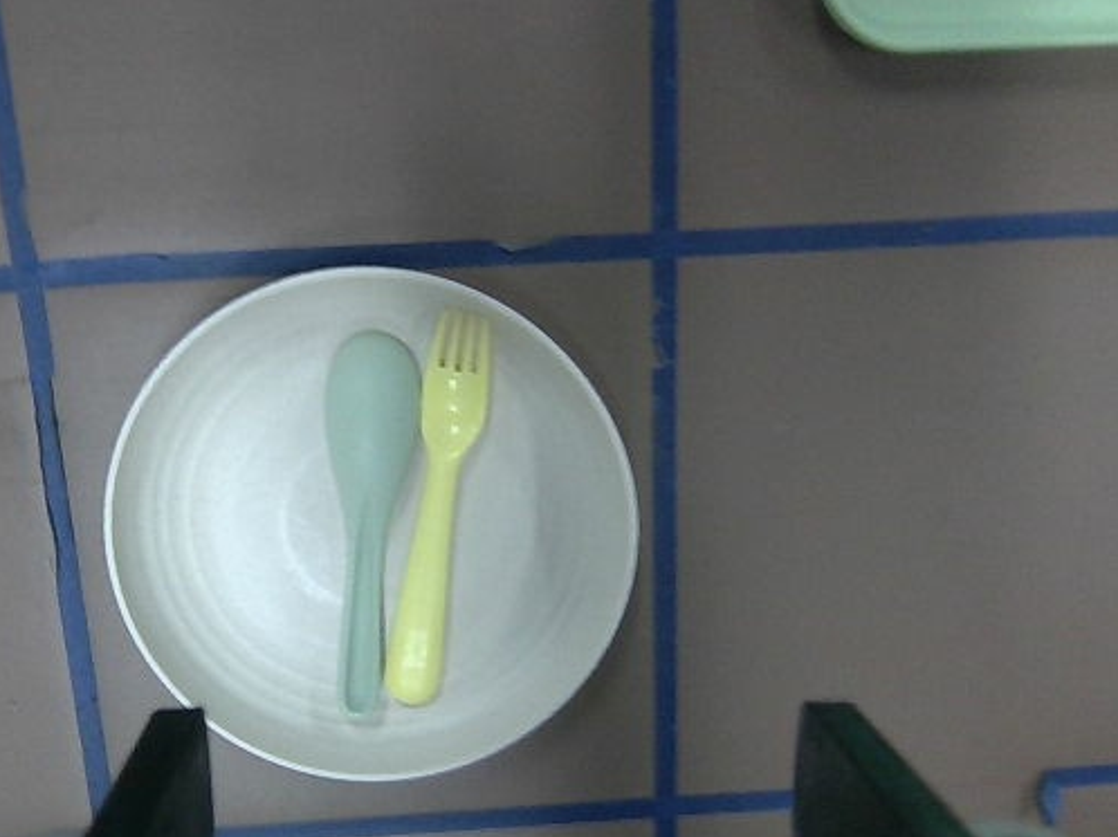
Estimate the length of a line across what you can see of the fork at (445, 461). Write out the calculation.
True size ≈ 16.0 cm
Edge pixels: (415, 706), (465, 312)
Size in the image = sqrt((465 - 415)^2 + (706 - 312)^2) = 397 px
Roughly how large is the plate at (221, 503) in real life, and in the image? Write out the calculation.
True size ≈ 20.8 cm
Edge pixels: (104, 523), (636, 523)
Size in the image = 636 - 104 = 532 px
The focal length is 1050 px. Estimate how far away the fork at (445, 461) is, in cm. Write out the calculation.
Distance from the camera = focal length * true size / size in the image = 1050 * 16.0 / 397 = 42.3 cm
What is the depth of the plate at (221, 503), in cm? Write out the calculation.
Distance from the camera = focal length * true size / size in the image = 1050 * 20.8 / 532 = 41.1 cm
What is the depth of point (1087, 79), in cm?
39.4
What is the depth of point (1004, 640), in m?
0.450
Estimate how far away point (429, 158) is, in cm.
39.1
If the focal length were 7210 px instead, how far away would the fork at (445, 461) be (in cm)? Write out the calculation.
Distance from the camera = focal length * true size / size in the image = 7210 * 16.0 / 397 = 290.6 cm
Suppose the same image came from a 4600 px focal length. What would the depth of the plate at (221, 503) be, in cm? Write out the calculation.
Distance from the camera = focal length * true size / size in the image = 4600 * 20.8 / 532 = 179.8 cm
